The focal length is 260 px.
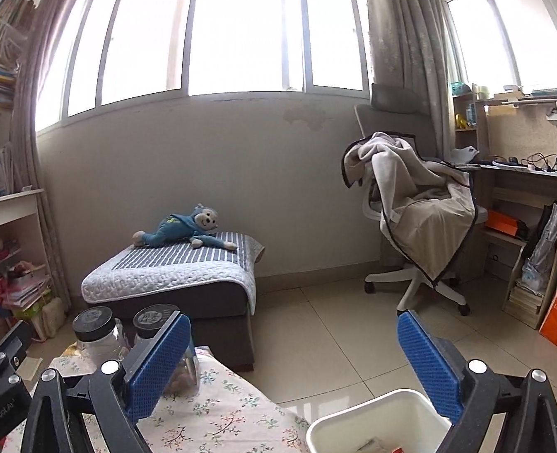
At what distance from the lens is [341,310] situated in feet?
3.704

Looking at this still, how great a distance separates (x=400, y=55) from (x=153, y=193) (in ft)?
5.161

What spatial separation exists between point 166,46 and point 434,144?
1603 mm

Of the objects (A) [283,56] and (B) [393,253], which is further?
(B) [393,253]

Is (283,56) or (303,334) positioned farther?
(283,56)

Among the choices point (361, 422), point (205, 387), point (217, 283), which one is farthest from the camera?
point (217, 283)

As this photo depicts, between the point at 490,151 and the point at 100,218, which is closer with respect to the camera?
the point at 100,218

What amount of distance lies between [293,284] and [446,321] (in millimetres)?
829

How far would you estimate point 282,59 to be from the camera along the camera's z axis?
120.7 centimetres

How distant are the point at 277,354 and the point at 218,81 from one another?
1306 mm

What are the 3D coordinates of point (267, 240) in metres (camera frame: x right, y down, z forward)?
(-0.058, 0.073, 1.329)

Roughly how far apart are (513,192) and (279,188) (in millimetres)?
1353

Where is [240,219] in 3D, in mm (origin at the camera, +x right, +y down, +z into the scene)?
(-190, -38, 1281)

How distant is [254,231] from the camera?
4.284 feet

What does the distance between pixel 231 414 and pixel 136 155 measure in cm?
119.7

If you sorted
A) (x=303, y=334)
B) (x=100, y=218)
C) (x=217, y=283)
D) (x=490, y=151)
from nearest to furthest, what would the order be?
(x=217, y=283) → (x=303, y=334) → (x=100, y=218) → (x=490, y=151)

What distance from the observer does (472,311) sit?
92.9 cm

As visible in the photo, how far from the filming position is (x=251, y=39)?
1142mm

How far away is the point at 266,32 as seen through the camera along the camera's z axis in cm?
114.8

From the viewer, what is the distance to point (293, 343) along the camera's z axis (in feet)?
3.029

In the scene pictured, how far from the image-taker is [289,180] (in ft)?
4.240

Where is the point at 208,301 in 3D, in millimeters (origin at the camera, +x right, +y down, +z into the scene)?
(-196, 205, 673)

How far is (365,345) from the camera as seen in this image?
0.862 meters
